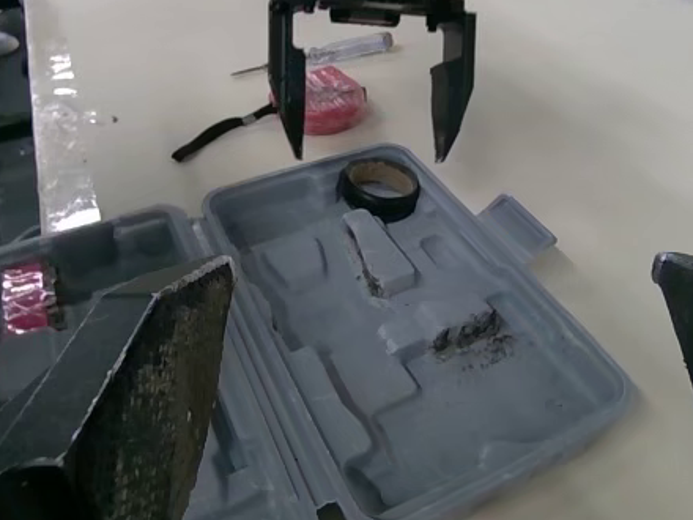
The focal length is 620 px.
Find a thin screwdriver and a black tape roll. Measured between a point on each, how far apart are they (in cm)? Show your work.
Thin screwdriver: at (380, 41), depth ≈ 47.6 cm
Black tape roll: at (363, 174), depth ≈ 33.4 cm
Difference across the image ≈ 11.7 cm
Depth difference = 47.6 − 33.4 = 14.2 cm
Total distance = √(difference across the image² + depth difference²) = √(11.7² + 14.2²) = 18.4 cm
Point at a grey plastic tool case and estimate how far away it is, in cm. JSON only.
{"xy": [391, 399], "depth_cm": 23.7}
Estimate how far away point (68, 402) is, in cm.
5.8
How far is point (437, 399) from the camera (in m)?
0.24
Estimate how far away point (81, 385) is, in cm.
6.0
